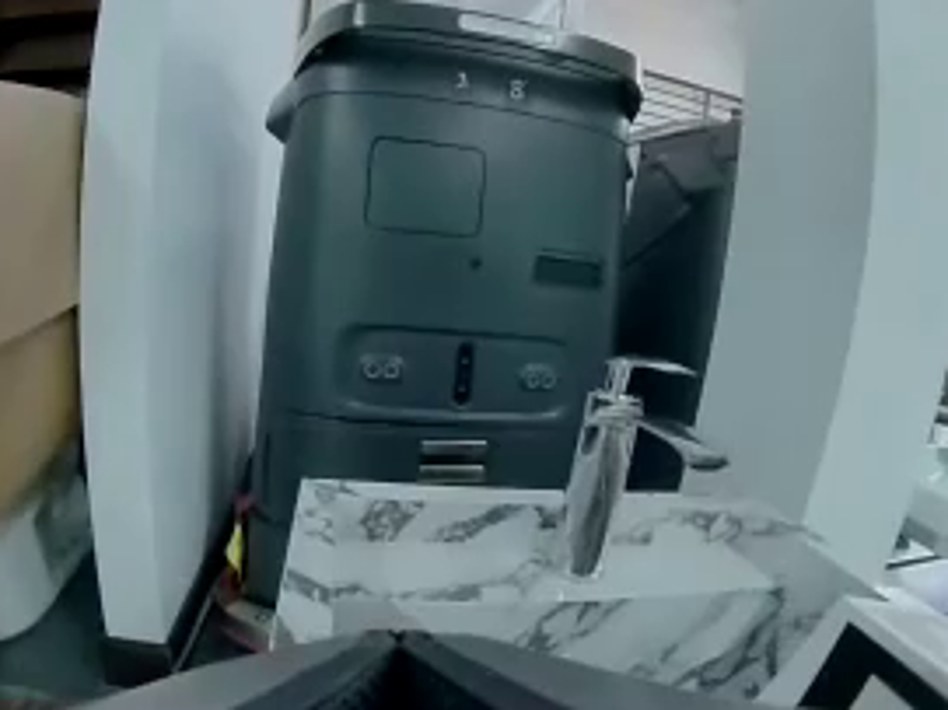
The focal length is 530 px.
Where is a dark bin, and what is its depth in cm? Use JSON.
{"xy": [446, 253], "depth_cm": 71.0}
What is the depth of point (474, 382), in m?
0.755
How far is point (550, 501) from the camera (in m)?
0.438
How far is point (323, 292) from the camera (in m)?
0.719
